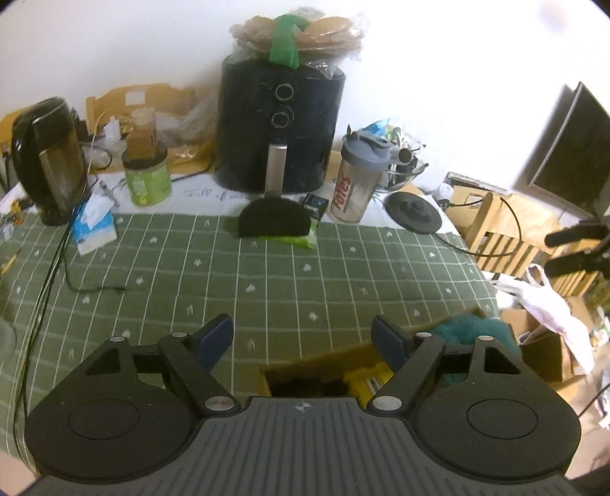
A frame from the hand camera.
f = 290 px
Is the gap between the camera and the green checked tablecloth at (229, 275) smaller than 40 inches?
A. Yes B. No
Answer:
A. Yes
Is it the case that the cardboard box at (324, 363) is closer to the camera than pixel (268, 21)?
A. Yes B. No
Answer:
A. Yes
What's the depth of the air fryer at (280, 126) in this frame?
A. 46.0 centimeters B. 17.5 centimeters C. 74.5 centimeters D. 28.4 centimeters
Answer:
A. 46.0 centimeters
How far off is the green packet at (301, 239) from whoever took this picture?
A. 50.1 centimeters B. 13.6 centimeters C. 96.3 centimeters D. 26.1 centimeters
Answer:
A. 50.1 centimeters
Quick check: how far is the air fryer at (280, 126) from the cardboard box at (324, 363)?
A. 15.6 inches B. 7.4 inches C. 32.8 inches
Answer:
A. 15.6 inches
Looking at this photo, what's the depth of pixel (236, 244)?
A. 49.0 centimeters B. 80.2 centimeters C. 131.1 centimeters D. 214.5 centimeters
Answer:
A. 49.0 centimeters
